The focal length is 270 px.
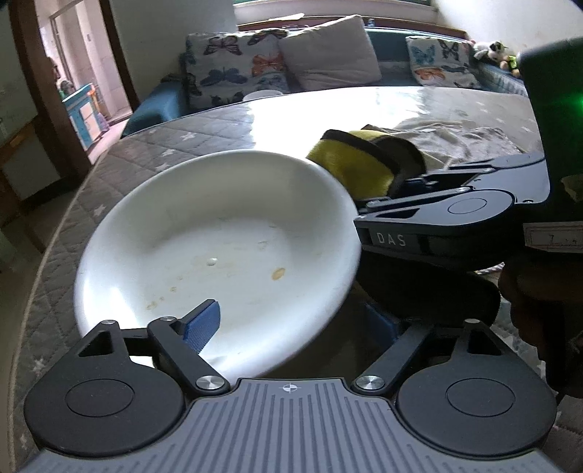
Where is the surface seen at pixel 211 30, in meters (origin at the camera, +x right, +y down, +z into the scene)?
(-0.491, -1.303, 1.272)

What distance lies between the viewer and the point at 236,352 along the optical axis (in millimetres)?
159

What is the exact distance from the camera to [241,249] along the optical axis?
0.720 ft

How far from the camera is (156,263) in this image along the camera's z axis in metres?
0.218

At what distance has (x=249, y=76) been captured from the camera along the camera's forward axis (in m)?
1.338

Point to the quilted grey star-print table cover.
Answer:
[120,160]

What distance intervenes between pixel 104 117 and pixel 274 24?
262.0 centimetres

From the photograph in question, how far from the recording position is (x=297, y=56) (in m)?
1.324

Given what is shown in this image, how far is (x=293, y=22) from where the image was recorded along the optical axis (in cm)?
143.5

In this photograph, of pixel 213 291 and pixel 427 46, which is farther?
pixel 427 46

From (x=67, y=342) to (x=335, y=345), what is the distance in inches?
9.14

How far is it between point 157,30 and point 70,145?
117.7 cm

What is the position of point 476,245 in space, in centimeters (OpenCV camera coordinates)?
(7.1, 0.3, 8.7)

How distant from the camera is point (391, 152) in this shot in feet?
0.663

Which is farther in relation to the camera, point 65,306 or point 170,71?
point 170,71

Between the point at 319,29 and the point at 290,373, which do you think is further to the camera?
the point at 319,29

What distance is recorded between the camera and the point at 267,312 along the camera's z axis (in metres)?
0.177

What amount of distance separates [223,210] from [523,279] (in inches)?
9.42

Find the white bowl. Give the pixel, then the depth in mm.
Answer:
(219, 255), 217 mm
